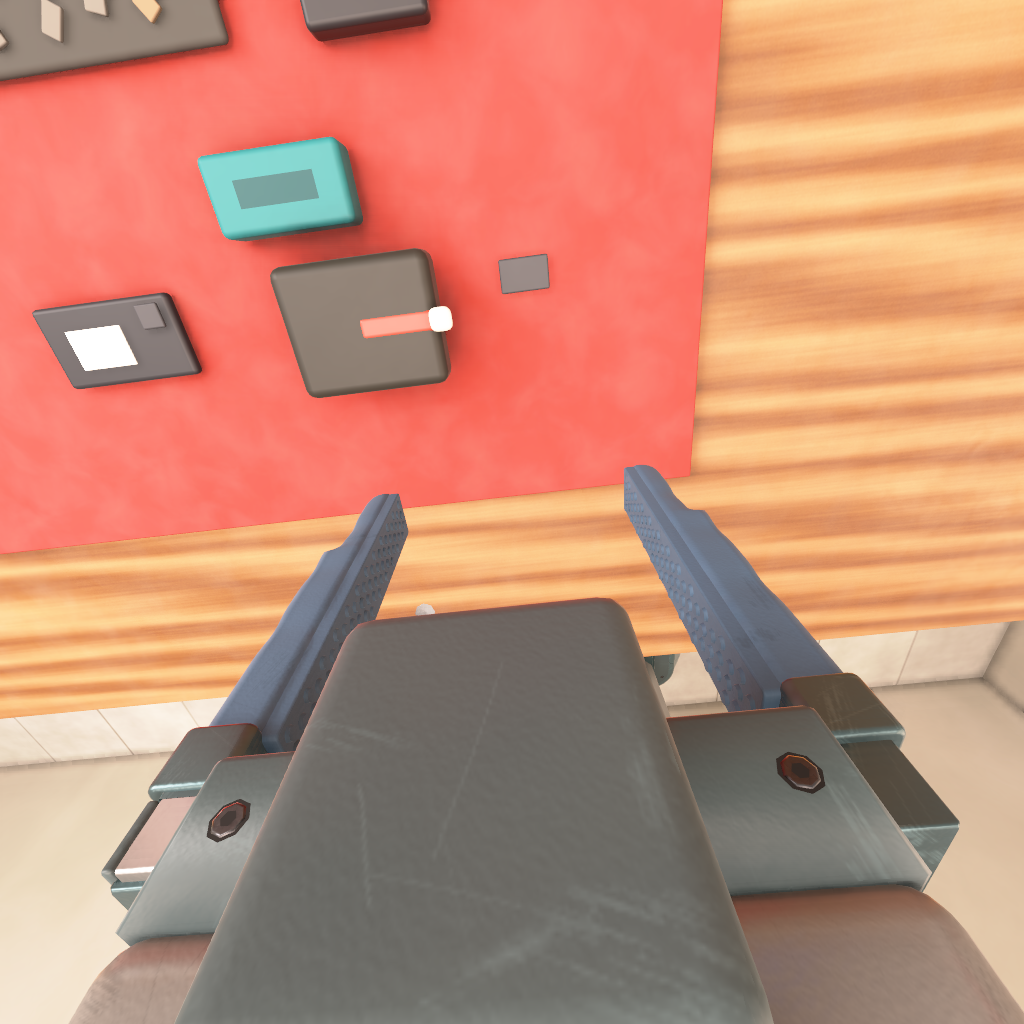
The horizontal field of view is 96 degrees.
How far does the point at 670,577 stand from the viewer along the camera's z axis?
118 mm

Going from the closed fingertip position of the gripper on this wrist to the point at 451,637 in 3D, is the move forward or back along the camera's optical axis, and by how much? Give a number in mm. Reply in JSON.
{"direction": "back", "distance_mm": 122}

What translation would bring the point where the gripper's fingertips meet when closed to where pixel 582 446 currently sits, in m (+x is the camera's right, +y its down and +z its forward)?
(0.065, -0.056, 0.253)

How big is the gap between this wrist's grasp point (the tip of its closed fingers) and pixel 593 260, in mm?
270

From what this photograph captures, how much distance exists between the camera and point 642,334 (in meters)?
0.377

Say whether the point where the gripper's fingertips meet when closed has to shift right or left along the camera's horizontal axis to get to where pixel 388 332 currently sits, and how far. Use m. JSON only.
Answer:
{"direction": "left", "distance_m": 0.088}

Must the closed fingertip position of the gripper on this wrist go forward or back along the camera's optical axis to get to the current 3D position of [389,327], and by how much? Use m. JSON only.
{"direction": "forward", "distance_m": 0.153}

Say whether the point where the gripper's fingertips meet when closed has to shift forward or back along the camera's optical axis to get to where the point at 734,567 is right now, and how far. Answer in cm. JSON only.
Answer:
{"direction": "back", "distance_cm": 6.6}

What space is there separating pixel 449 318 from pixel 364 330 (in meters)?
0.061

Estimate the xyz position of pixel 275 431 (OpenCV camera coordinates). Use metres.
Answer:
(-0.213, -0.072, 0.412)

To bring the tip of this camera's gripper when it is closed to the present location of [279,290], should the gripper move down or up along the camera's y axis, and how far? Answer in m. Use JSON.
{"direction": "up", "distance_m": 0.146}

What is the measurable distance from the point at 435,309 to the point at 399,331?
0.100 ft

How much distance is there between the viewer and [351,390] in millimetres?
344

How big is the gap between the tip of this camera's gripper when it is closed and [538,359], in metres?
0.251

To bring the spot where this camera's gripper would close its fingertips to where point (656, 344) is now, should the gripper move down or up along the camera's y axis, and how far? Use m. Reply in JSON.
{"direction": "up", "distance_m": 0.135}

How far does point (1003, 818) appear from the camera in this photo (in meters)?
1.257

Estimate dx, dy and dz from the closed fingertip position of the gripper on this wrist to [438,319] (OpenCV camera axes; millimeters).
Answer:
(-51, -129, 147)

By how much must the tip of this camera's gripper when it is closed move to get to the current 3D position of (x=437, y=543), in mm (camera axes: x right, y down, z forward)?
(-78, 37, 309)

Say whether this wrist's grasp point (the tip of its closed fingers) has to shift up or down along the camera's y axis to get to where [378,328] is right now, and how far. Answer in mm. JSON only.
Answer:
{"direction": "up", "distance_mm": 125}
